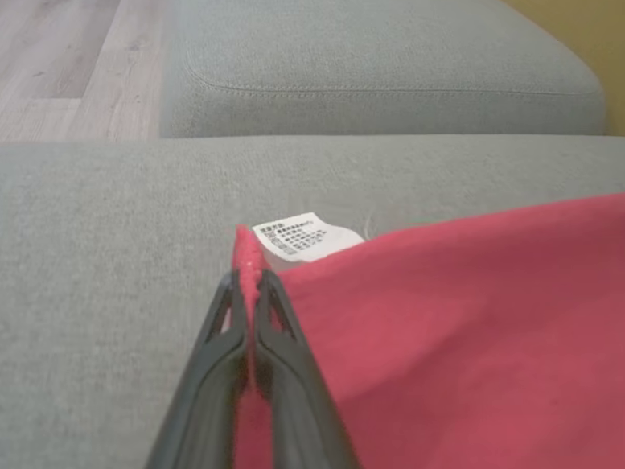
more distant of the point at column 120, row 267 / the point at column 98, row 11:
the point at column 98, row 11
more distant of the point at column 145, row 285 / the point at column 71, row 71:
the point at column 71, row 71
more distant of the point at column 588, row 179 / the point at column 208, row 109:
the point at column 208, row 109
